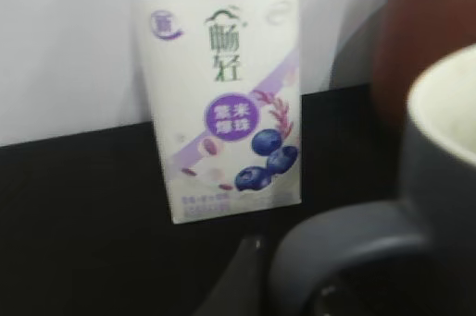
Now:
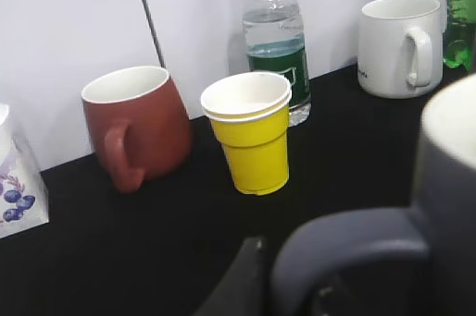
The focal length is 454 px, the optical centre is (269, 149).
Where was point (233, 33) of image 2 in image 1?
out of view
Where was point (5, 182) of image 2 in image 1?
[265, 110]
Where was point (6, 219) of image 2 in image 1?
[240, 186]
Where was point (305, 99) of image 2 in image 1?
out of view
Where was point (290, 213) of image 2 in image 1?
out of view
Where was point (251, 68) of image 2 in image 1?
out of view
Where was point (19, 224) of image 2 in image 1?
[257, 201]
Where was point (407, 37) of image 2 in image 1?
out of view
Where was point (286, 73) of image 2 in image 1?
out of view
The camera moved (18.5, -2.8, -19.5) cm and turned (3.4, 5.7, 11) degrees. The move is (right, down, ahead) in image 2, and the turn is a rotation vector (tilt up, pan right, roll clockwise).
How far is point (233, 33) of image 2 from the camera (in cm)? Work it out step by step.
Match in image 1: out of view, so can't triangulate
Depth ≈ 48.7 cm
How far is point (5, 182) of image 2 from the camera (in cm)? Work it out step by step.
Match in image 1: (265, 110)
Lens distortion: small
With the camera's turn undone = (265, 110) rotated by (-3.4, -5.7, -11) degrees = (215, 143)
Parallax in x = 215 − 5 = 210 px
Pixels from centre = 215 − 269 = -54 px
Depth = (focal length × move right − pixels from centre × move ahead) / parallax = (454 × 18.5 − (-54) × (-19.5)) / 210 = (8399 − 1053) / 210 = 7346 / 210 = 35.0 cm
